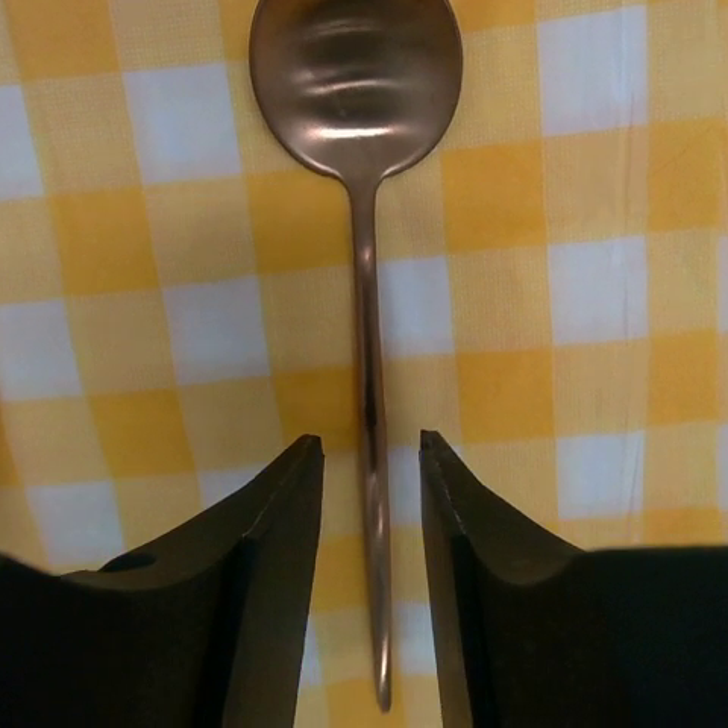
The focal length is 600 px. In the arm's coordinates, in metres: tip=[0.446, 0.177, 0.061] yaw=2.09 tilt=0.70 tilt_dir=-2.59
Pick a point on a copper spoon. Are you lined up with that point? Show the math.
Copper spoon: at (355, 79)
Where the gripper would land, going straight down: (374, 427)
Offset right in the image ~ -0.002 m
Offset up in the image ~ 0.087 m
Image right, in the arm's axes = (cos(yaw), sin(yaw)) = (cos(2.09), sin(2.09)) = (-0.496, 0.868)
Image up, in the arm's axes = (-sin(yaw), cos(yaw)) = (-0.868, -0.496)
Move = offset right * image right + offset up * image up = -0.002 * (-0.496, 0.868) + 0.087 * (-0.868, -0.496) = (-0.075, -0.045) m
Target = tip + move = (0.446, 0.177) + (-0.075, -0.045) = (0.371, 0.132) m
Distance to move = sqrt((-0.075)**2 + (-0.045)**2) = 0.087 m
Lined up (within 0.02 m)? 0.087 >= 0.02, so no
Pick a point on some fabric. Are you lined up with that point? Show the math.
Fabric: at (605, 251)
Where the gripper would land, going straight down: (374, 427)
Offset right in the image ~ 0.060 m
Offset up in the image ~ 0.047 m
Image right, in the arm's axes = (cos(yaw), sin(yaw)) = (cos(2.09), sin(2.09)) = (-0.496, 0.868)
Image up, in the arm's axes = (-sin(yaw), cos(yaw)) = (-0.868, -0.496)
Move = offset right * image right + offset up * image up = 0.060 * (-0.496, 0.868) + 0.047 * (-0.868, -0.496) = (-0.071, 0.029) m
Target = tip + move = (0.446, 0.177) + (-0.071, 0.029) = (0.375, 0.206) m
Distance to move = sqrt((-0.071)**2 + 0.029**2) = 0.077 m
Lined up (within 0.02 m)? 0.077 >= 0.02, so no
